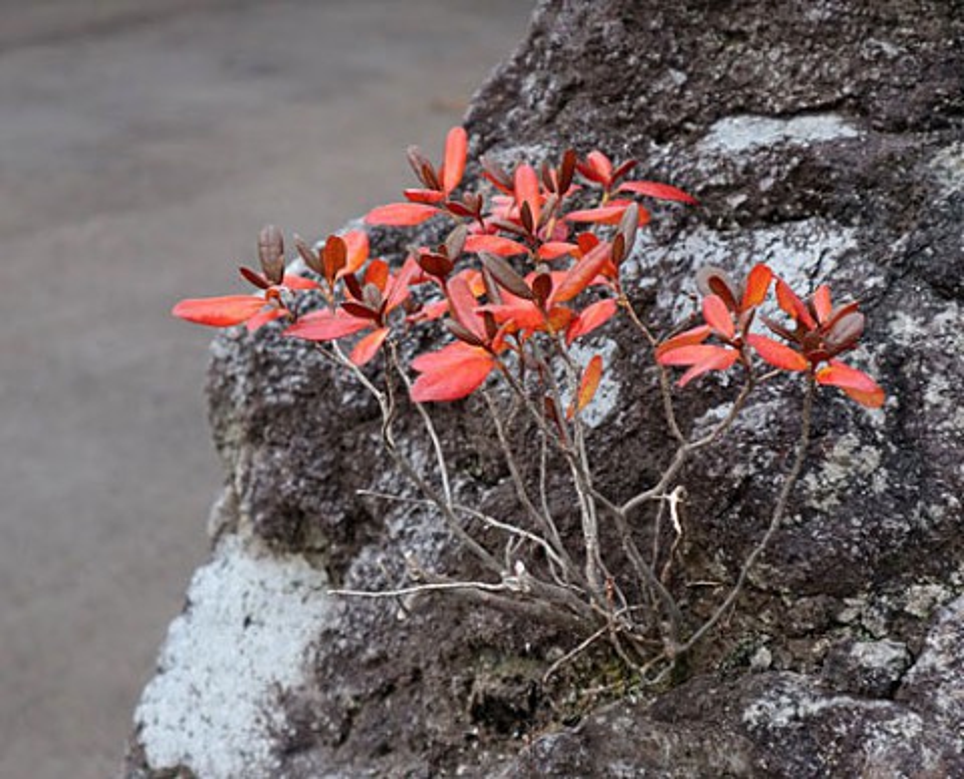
Query: How far does the cluster of red leaves located at <529, 284> extend at its longest? No need to be exact.
Result: 243 millimetres.
Query: I'd like to know the width of the red leaf located at <219, 310>. No need to be exact.
Result: 10 millimetres.
Query: The plant stem located at <772, 521> — how long is it? No need to be exact.
Result: 109 millimetres.
Query: Whats the length of the red leaf located at <219, 310>
No need to be exact.
Result: 33 millimetres.
